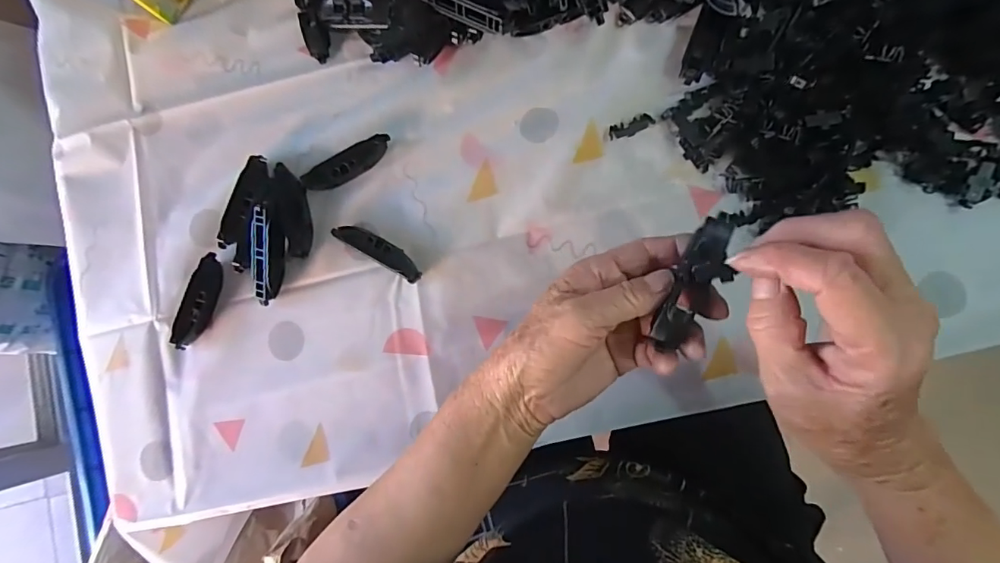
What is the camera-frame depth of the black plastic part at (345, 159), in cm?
39.4
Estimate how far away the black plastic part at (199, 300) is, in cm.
40.4
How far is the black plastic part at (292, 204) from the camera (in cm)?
39.4
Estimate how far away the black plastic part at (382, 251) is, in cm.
38.2
